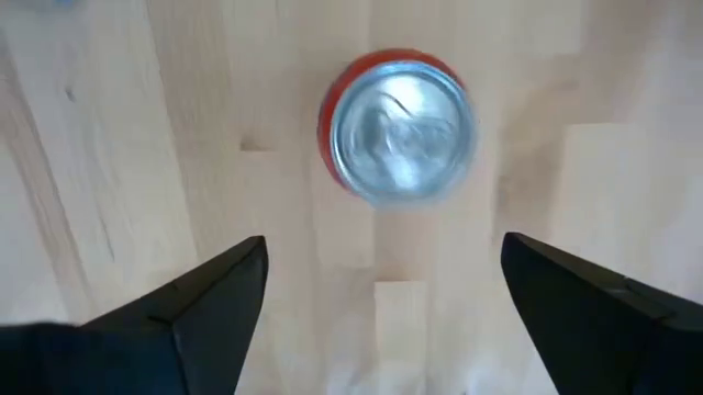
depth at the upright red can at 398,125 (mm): 136
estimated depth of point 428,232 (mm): 281
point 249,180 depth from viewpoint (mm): 265
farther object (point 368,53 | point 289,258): point 289,258
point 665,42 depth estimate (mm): 241
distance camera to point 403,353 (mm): 319
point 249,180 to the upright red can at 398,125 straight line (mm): 159
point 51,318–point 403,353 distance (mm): 304
